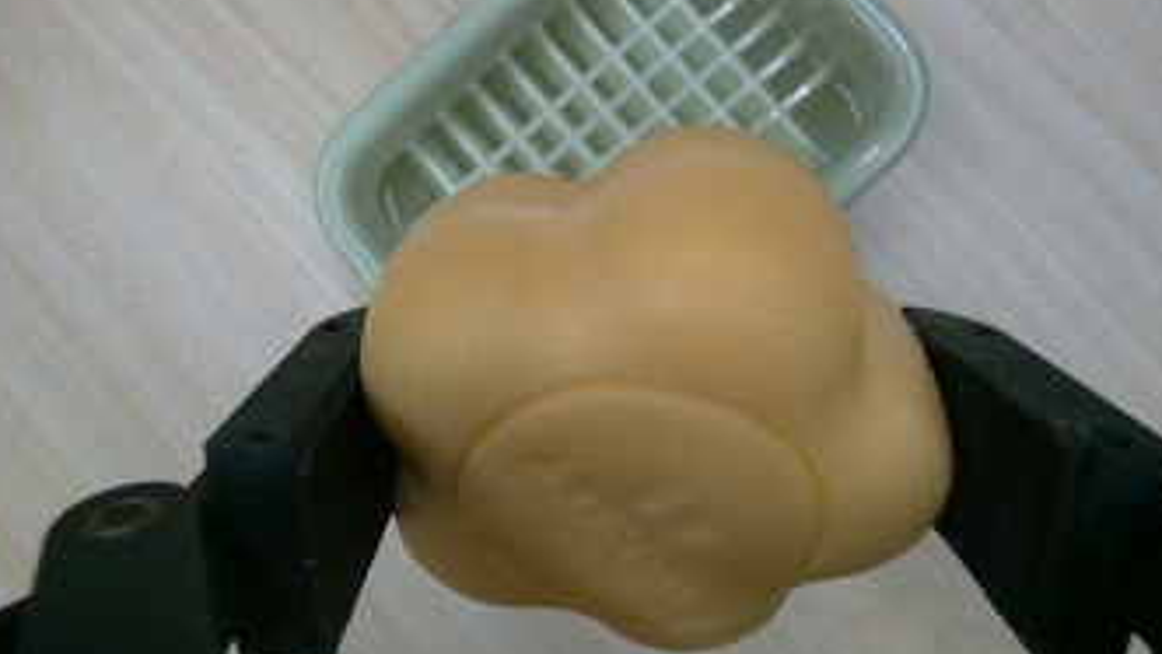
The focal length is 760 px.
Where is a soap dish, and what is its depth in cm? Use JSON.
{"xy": [684, 12], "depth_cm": 17.8}
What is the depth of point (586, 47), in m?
0.179
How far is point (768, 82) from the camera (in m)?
0.176
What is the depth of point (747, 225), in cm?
6.8
